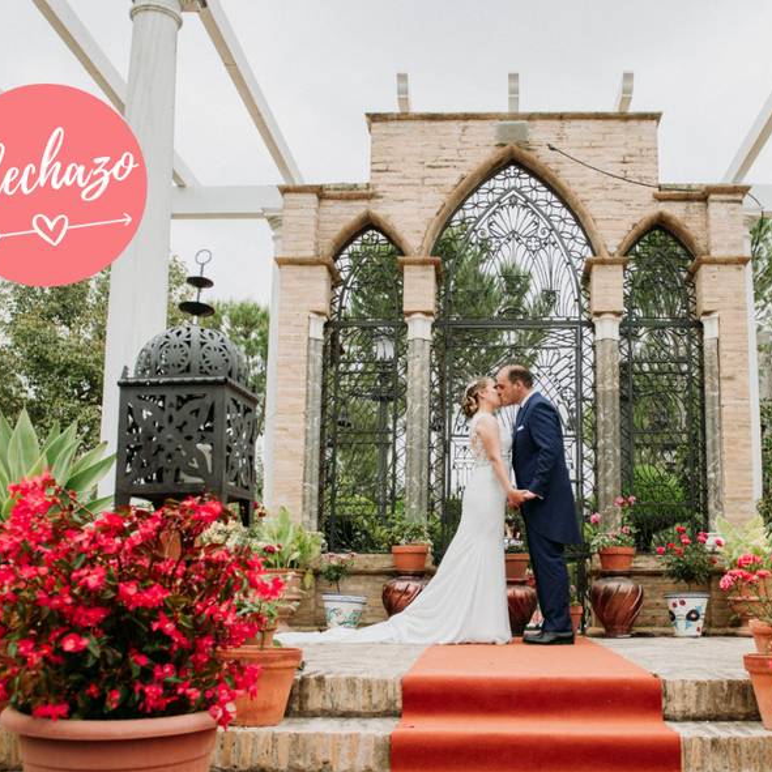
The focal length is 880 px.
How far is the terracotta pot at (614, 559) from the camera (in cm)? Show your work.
Opposite edges: (598, 556), (634, 556)
Actual span ~ 35.1 cm
Span in the image = 634 - 598 = 36 px
Depth = focal length * actual span / span in the image = 880 * 35.1 / 36 = 858.0 cm
